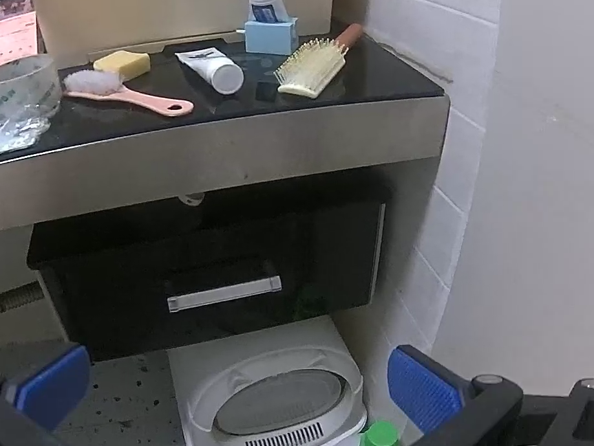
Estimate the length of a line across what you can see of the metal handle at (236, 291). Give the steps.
Physical size ≈ 14.2 cm
Edge pixels: (167, 305), (281, 282)
Size in pixels = √((281 − 167)² + (305 − 282)²) = 116 px
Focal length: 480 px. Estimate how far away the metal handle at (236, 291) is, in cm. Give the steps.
Depth = focal length × physical size ÷ size in pixels = 480 × 14.2 ÷ 116 = 58.8 cm
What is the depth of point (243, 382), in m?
0.705
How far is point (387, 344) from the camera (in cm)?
70.5
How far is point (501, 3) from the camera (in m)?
0.323
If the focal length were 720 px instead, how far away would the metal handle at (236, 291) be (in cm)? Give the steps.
Depth = focal length × physical size ÷ size in pixels = 720 × 14.2 ÷ 116 = 88.1 cm
